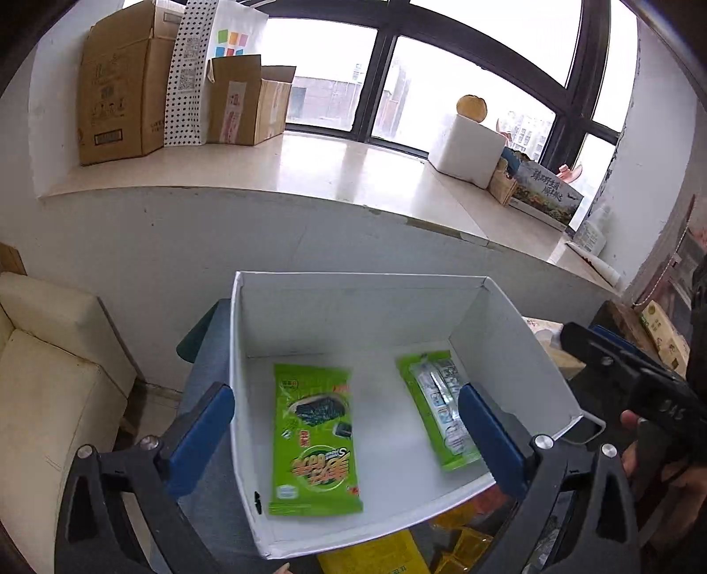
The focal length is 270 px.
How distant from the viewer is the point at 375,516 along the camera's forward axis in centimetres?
19.2

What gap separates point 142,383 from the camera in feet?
2.282

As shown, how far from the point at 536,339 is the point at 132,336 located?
79.4 cm

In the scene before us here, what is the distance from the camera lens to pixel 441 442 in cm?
24.6

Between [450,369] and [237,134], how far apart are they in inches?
23.85

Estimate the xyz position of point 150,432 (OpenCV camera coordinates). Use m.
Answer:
(-0.647, 0.413, 0.641)

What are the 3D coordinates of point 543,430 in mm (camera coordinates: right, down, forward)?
(207, 133, 211)

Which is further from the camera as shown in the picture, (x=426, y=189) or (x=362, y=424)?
(x=426, y=189)

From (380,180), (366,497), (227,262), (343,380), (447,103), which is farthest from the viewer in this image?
(447,103)

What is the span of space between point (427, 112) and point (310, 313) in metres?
0.815

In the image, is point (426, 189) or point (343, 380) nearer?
point (343, 380)

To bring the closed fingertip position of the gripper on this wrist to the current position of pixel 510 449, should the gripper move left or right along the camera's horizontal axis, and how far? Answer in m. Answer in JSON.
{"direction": "right", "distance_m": 0.050}

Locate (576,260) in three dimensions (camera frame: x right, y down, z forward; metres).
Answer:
(0.574, -0.113, 0.497)

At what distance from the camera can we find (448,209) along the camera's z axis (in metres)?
0.431

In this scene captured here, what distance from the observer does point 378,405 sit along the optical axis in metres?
0.281

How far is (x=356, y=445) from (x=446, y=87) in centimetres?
96.5

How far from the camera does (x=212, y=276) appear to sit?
15.91 inches

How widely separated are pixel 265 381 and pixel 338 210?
231mm

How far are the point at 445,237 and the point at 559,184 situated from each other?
57.0 cm

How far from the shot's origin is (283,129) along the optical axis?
2.059 feet

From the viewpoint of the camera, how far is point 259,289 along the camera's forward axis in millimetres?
232

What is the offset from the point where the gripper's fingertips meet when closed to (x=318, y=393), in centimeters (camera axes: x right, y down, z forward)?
(-3.0, 5.3, 13.1)

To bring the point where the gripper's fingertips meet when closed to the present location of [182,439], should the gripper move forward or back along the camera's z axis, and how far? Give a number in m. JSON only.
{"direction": "back", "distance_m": 0.064}

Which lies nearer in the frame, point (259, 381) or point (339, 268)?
point (259, 381)

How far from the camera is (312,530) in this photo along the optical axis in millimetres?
174

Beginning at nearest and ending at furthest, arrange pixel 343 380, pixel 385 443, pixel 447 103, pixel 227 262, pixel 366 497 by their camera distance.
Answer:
pixel 366 497 → pixel 385 443 → pixel 343 380 → pixel 227 262 → pixel 447 103

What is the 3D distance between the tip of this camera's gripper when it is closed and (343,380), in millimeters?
153
